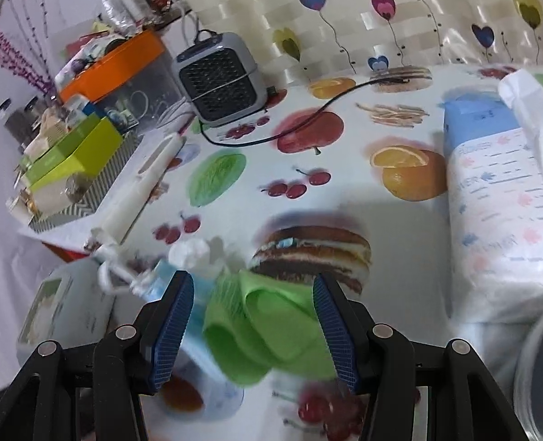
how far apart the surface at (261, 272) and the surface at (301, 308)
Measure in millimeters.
I'd say 72mm.
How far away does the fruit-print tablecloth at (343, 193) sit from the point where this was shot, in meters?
It's about 0.232m away.
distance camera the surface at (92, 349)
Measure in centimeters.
Estimated at 6.8cm.
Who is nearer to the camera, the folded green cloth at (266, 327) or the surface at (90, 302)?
The folded green cloth at (266, 327) is closer.
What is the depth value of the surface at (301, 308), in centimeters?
Roughly 14.6cm from the viewpoint.
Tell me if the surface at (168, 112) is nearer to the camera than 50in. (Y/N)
Y
